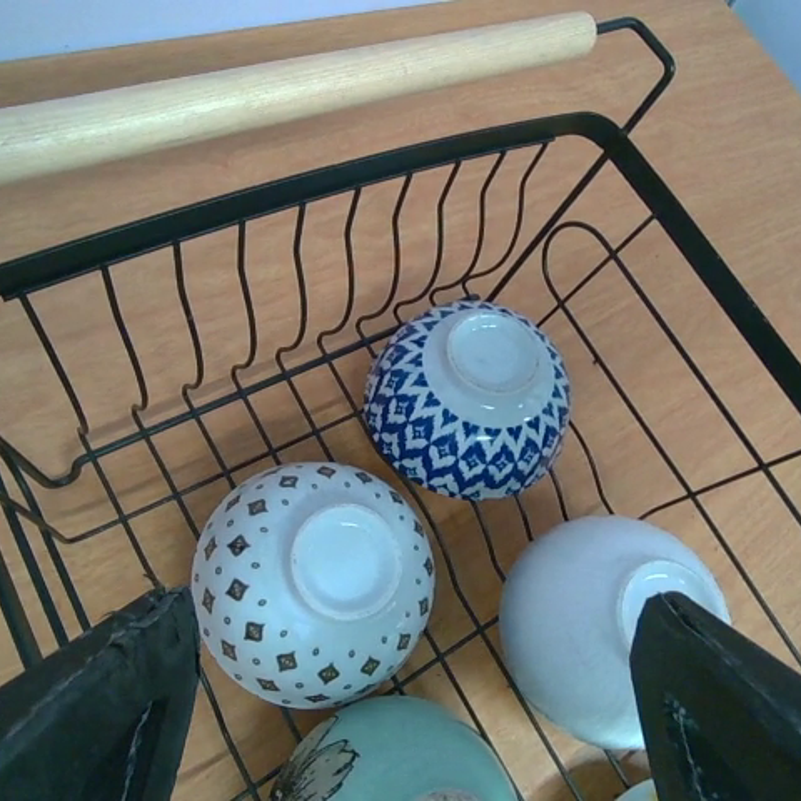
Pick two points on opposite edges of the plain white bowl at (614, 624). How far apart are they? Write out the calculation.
Actual span ≈ 11.0 cm
Edges: (540, 713), (663, 530)
Span in pixels = √((663 − 540)² + (713 − 530)²) = 220 px
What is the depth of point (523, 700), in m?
0.349
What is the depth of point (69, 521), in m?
0.320
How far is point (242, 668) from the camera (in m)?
0.278
